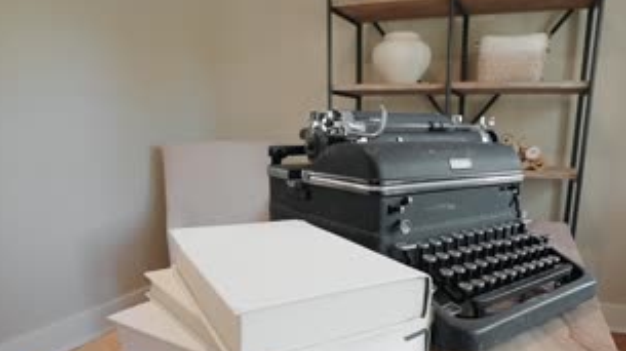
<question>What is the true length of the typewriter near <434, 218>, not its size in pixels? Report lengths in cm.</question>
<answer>Around 45.5 cm.</answer>
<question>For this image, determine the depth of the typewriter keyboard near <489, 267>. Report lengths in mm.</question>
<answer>Around 720 mm.</answer>
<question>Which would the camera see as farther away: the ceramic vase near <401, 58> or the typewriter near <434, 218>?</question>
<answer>The ceramic vase.</answer>
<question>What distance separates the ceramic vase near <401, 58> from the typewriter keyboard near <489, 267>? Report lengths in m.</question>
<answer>Around 1.196 m.</answer>
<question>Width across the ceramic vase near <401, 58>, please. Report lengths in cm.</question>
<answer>Around 18.4 cm.</answer>
